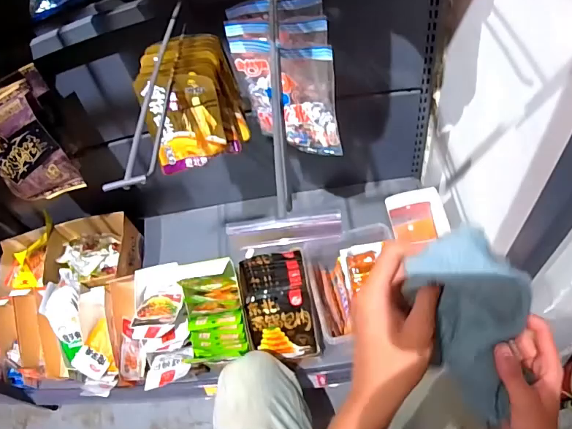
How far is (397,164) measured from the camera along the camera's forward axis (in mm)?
954

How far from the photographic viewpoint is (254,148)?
906mm

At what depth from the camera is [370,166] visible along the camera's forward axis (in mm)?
955

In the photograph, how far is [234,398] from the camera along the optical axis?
25.90 inches

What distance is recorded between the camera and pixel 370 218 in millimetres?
933

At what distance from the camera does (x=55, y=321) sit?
0.832 meters

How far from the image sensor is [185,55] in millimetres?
511

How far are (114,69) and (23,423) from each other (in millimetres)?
967

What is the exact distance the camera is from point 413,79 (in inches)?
29.15

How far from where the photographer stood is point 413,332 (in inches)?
12.61

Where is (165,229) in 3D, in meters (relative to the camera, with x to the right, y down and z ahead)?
(-0.284, 0.032, 1.025)

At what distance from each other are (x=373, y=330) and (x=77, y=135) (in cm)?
66.0

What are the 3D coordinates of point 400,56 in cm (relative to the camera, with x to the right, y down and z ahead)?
(18.0, -26.5, 69.3)

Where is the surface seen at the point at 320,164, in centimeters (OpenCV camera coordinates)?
(7.1, -10.4, 93.8)

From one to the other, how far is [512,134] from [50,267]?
95.4 centimetres
